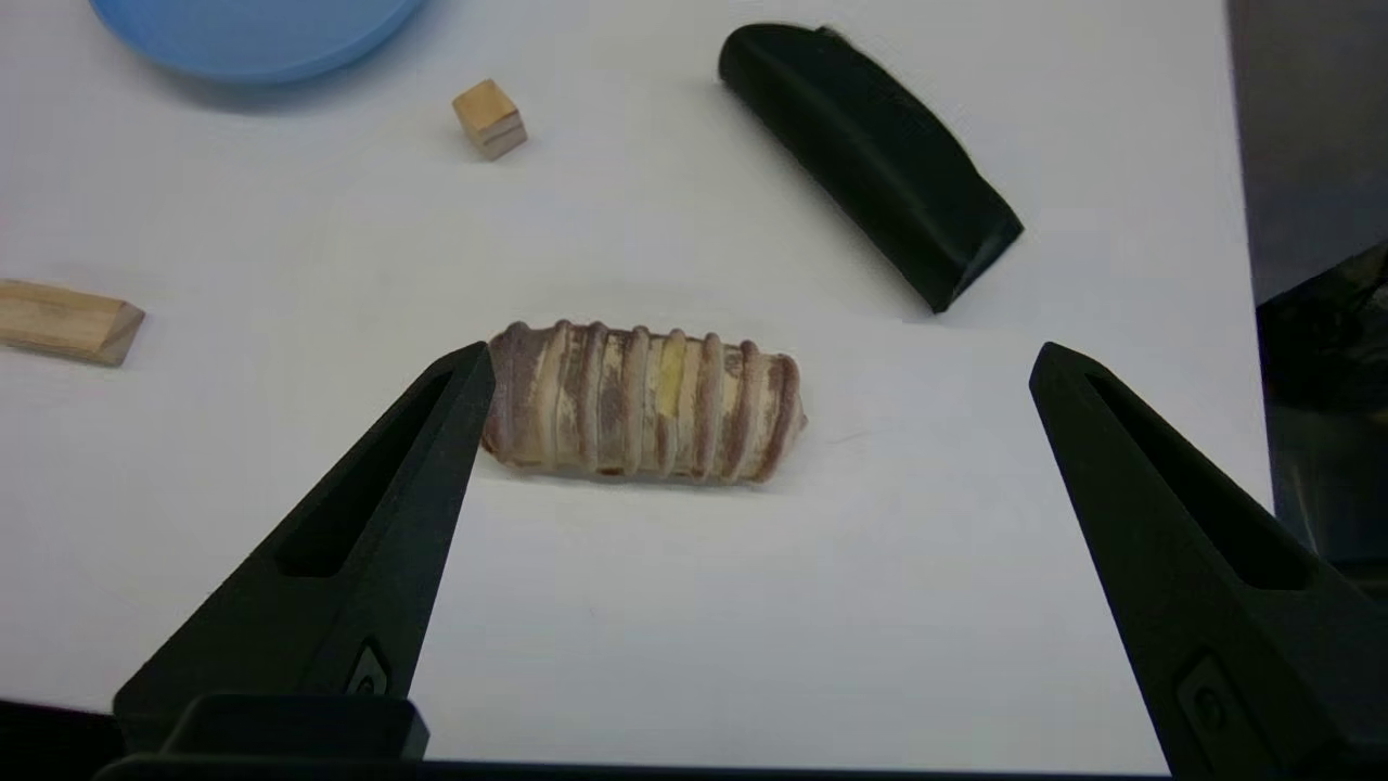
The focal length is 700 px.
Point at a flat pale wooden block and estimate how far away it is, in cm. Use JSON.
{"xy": [68, 321], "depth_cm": 33.8}
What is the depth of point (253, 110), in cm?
40.0
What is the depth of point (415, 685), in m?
0.307
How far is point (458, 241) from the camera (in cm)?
37.8
